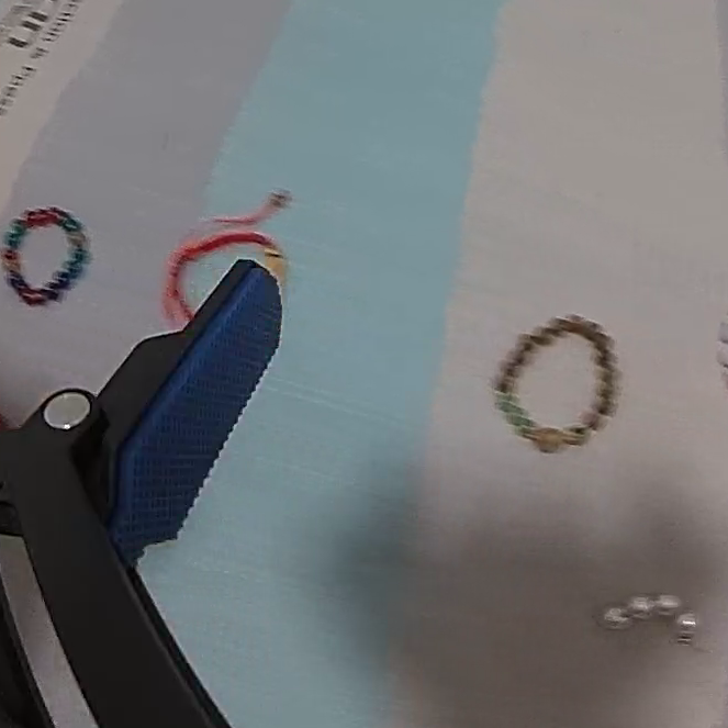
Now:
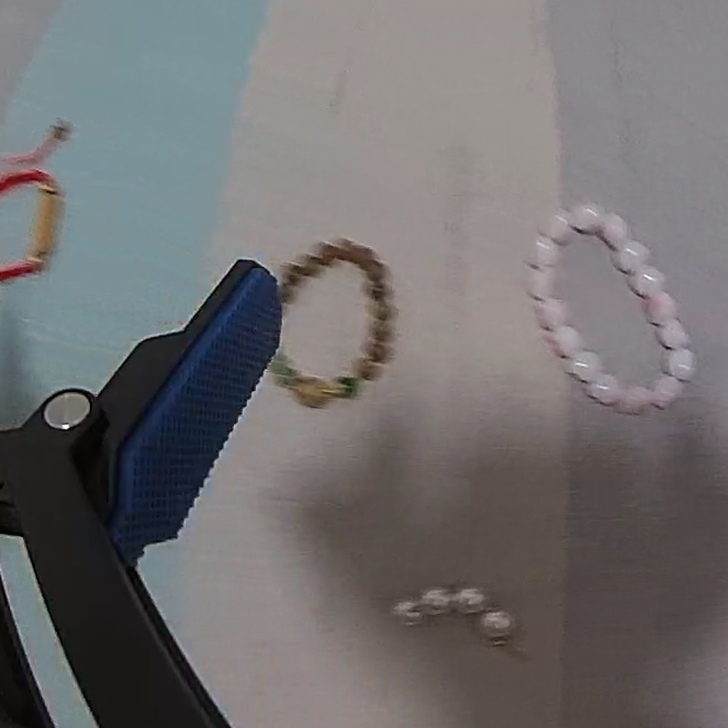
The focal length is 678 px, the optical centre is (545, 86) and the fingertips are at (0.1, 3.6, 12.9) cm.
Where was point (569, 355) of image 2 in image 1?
out of view
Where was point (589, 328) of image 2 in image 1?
out of view
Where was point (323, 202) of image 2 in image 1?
[549, 283]
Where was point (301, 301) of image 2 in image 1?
[536, 365]
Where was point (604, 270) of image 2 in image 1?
out of view
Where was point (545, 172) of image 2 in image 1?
out of view
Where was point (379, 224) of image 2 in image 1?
[599, 302]
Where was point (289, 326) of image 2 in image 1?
[526, 385]
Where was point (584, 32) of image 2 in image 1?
out of view
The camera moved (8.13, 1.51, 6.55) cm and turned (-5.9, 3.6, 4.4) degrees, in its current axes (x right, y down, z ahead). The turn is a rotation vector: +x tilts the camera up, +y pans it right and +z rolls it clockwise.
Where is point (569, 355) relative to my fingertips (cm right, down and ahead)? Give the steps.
Match in image 1: out of view, so can't triangulate
Depth: about 24.0 cm
Right of the camera: about 0.9 cm
Down from the camera: about 10.1 cm
Offset = (right, down, depth) - fingertips = (0.9, 10.1, 24.0) - (0.1, 3.6, 12.9) = (0.8, 6.5, 11.1) cm
Between the fingers? no
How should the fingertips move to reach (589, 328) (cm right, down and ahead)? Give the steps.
Match in image 1: out of view, so can't triangulate
Depth: about 24.7 cm
Right of the camera: about 1.7 cm
Down from the camera: about 9.2 cm
Offset = (right, down, depth) - fingertips = (1.7, 9.2, 24.7) - (0.1, 3.6, 12.9) = (1.6, 5.6, 11.8) cm
Between the fingers? no
